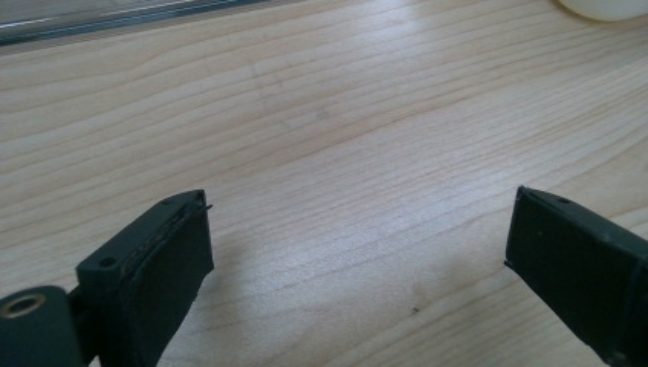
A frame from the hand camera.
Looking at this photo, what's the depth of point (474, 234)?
around 11.8 cm

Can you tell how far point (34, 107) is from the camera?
around 13.5 cm

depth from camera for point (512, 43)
around 16.2 cm

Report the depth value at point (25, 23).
around 15.2 cm

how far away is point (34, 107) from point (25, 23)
around 5.0 cm

